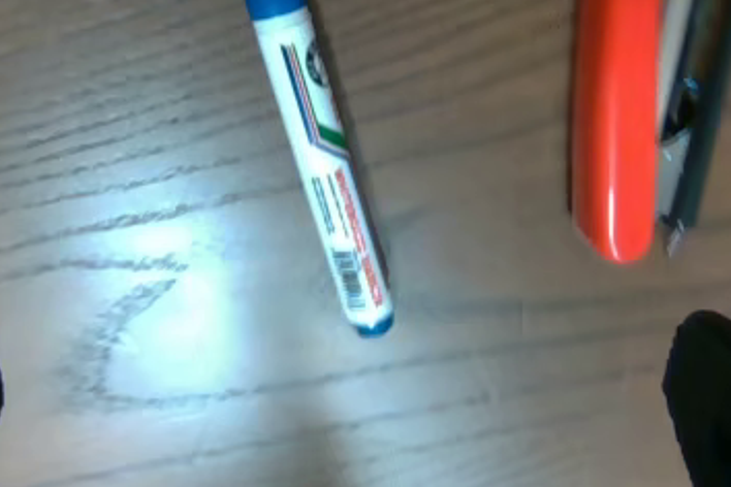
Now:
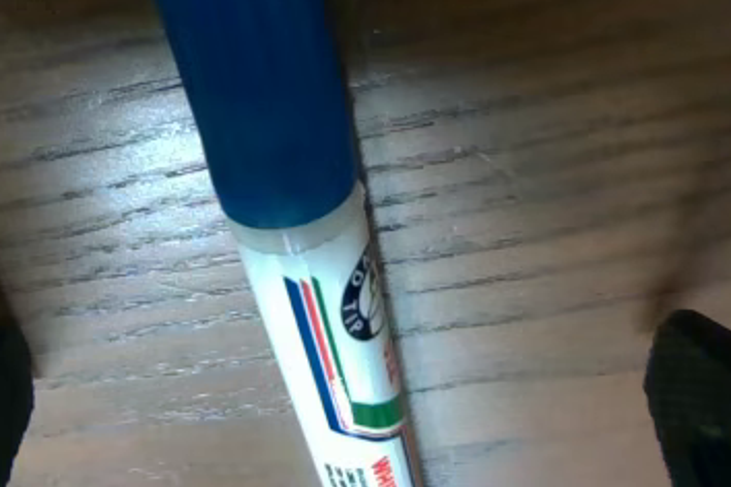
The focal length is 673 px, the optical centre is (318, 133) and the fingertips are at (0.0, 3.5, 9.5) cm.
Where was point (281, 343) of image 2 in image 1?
[283, 91]
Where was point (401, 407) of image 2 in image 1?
[345, 139]
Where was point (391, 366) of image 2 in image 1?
[336, 109]
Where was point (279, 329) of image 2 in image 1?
[281, 80]
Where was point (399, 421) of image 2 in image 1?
[347, 146]
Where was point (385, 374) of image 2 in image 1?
[335, 112]
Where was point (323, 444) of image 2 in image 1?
[309, 160]
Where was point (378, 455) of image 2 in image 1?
[337, 165]
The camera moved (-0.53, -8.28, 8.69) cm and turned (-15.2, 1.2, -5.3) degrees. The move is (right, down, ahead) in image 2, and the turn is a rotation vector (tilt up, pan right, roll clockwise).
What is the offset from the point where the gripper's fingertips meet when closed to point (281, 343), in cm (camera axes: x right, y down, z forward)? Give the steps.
Match in image 1: (283, 91)
Lens distortion: small
Corrected for the turn = (283, 91) rotated by (15.2, -1.2, 5.3) degrees = (279, -100)
Parallax in y = -100 - 343 = -443 px
Pixels from centre = -100 - 133 = -233 px
Depth = (focal length * move down - pixels from centre * move ahead) / parallax = (673 * (-8.28) - (-233) * 8.69) / (-443) = (-5572.44 - (-2024.77)) / (-443) = -3547.67 / (-443) = 8.0 cm
Right of the camera = (x - centre x) * depth / focal length = (281 - 318) * 8.0 / 673 = -0.4 cm
Down from the camera = (y - centre y) * depth / focal length = (343 - 133) * 8.0 / 673 = 2.5 cm
Offset = (right, down, depth) - fingertips = (-0.4, 2.5, 8.0) - (0.0, 3.5, 9.5) = (-0.4, -1.0, -1.5) cm
Would the fingertips close on that exact spot? maybe
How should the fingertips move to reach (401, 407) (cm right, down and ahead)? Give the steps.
Match in image 1: (345, 139)
Lens distortion: small
Corrected for the turn = (345, 139) rotated by (15.2, -1.2, 5.3) degrees = (339, -41)
Parallax in y = -41 - 407 = -448 px
Pixels from centre = -41 - 133 = -174 px
Depth = (focal length * move down - pixels from centre * move ahead) / parallax = (673 * (-8.28) - (-174) * 8.69) / (-448) = (-5572.44 - (-1512.06)) / (-448) = -4060.38 / (-448) = 9.1 cm
Right of the camera = (x - centre x) * depth / focal length = (401 - 318) * 9.1 / 673 = 1.1 cm
Down from the camera = (y - centre y) * depth / focal length = (407 - 133) * 9.1 / 673 = 3.7 cm
Offset = (right, down, depth) - fingertips = (1.1, 3.7, 9.1) - (0.0, 3.5, 9.5) = (1.1, 0.2, -0.4) cm
Would the fingertips close on that exact spot? yes
